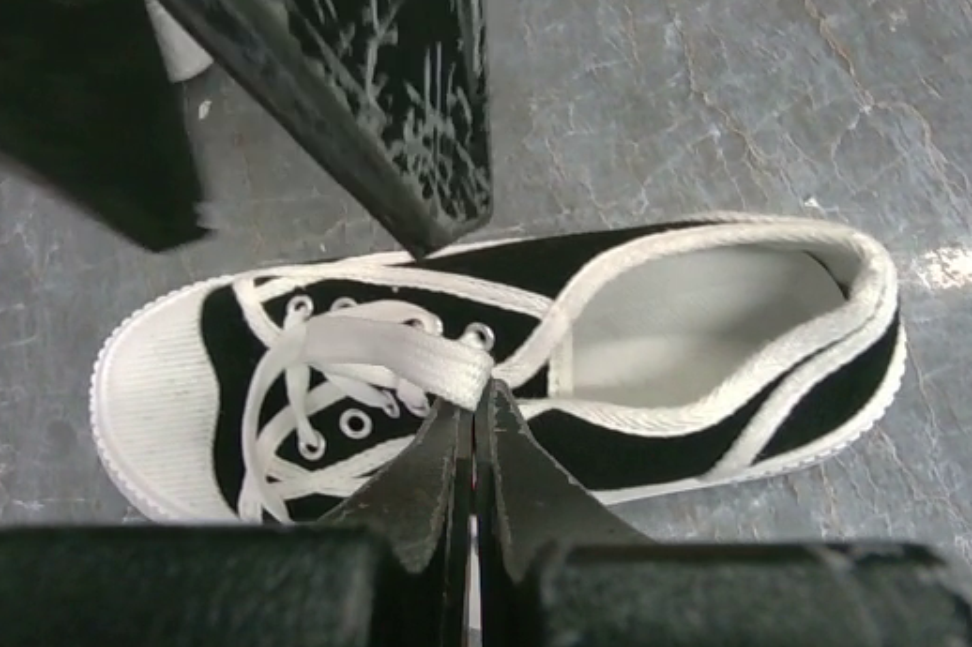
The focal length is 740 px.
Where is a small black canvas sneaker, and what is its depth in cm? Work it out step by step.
Location: (713, 349)
Endpoints: (94, 426), (901, 329)
Size in the image = √((901 − 94)² + (426 − 329)²) = 813 px
Actual size ≈ 23.2 cm
Distance from the camera = focal length × actual size / size in the image = 740 × 23.2 / 813 = 21.1 cm
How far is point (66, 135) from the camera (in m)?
0.096
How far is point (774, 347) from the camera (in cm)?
16.7
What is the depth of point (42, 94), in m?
0.093
